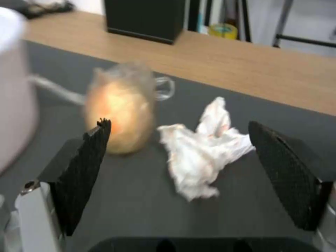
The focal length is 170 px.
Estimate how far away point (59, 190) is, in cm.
6.9
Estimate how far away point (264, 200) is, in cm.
16.7
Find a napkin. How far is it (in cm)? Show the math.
Pixel: (203, 154)
Edge pixels: (169, 171), (241, 134)
Size in pixels = sqrt((241 - 169)**2 + (171 - 134)**2) = 81 px
True size ~ 8.1 cm
Depth = focal length * true size / size in pixels = 170 * 8.1 / 81 = 17.0 cm
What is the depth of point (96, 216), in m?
0.14
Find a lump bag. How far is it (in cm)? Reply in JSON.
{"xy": [120, 108], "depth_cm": 18.2}
